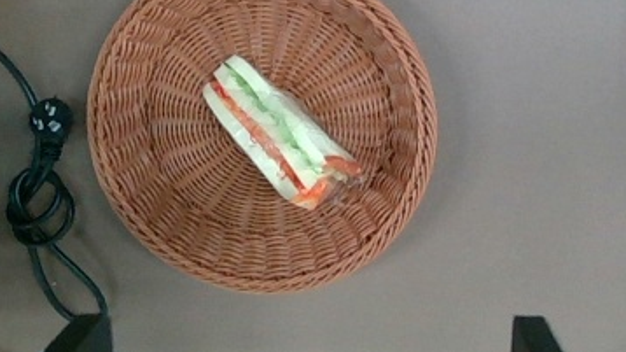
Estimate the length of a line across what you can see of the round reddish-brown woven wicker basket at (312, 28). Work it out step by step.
Real size ≈ 28.8 cm
Opposite edges: (90, 122), (436, 122)
Size in the image = 436 − 90 = 346 px
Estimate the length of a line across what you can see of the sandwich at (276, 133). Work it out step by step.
Real size ≈ 5.5 cm
Opposite edges: (252, 158), (302, 108)
Size in the image = √((302 − 252)² + (158 − 108)²) = 71 px
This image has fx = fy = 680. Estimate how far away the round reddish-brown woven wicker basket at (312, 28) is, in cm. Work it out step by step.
Distance from the camera = focal length × real size / size in the image = 680 × 28.8 / 346 = 56.6 cm
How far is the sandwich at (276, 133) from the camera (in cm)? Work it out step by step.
Distance from the camera = focal length × real size / size in the image = 680 × 5.5 / 71 = 52.7 cm
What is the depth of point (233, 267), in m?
0.604
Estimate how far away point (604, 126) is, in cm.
62.3
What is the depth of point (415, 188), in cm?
57.7
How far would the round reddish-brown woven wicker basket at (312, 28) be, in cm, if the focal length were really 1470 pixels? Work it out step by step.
Distance from the camera = focal length × real size / size in the image = 1470 × 28.8 / 346 = 122.4 cm
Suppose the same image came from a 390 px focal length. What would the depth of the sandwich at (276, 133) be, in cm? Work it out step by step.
Distance from the camera = focal length × real size / size in the image = 390 × 5.5 / 71 = 30.2 cm
